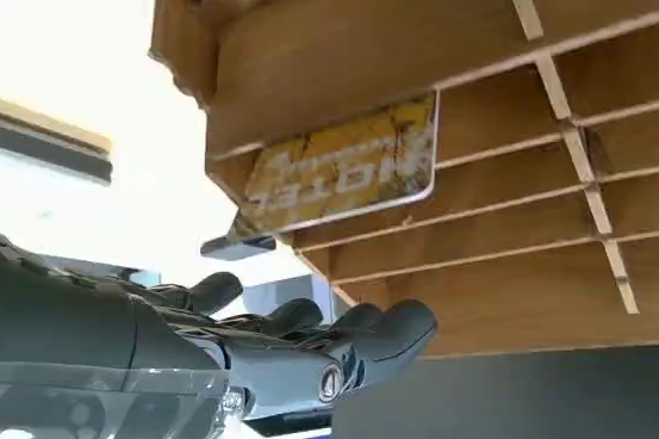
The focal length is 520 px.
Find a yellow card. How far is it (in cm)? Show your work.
Location: (347, 167)
Endpoints: (239, 207), (436, 141)
Size in the image = sqrt((436 - 239)^2 + (207 - 141)^2) = 208 px
Physical size: about 5.3 cm
Depth = focal length * physical size / size in the image = 520 * 5.3 / 208 = 13.2 cm
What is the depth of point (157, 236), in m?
0.53
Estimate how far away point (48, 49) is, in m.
0.24
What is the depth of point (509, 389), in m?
0.27
